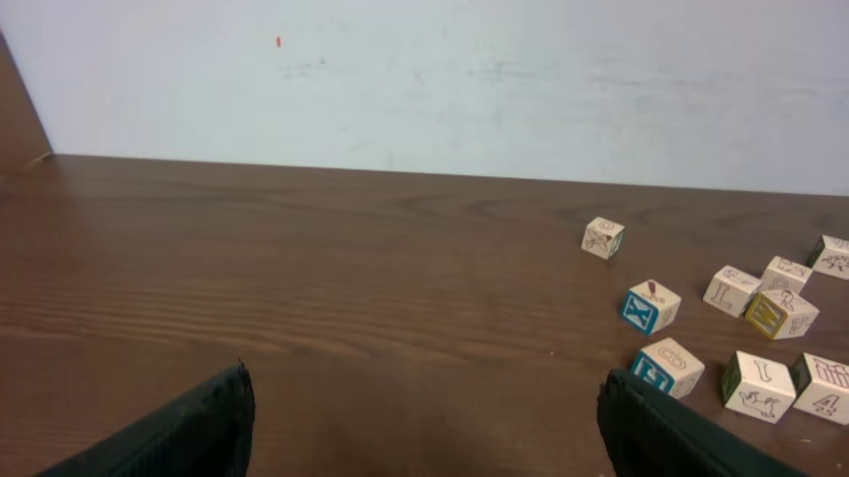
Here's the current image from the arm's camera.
Question: From the camera's view, to sweep the white block near 732,289 away from the gripper, do you sweep to the right?
Answer: yes

Question: Suppose a camera move to centre the blue-framed block near 641,312 is too small. Which side of centre will the blue-framed block near 641,312 still be on, right or left?
Answer: right

Question: Sharing only one half of the picture, right or left, which half would mostly leave out the blue-framed block near 641,312?
Answer: left

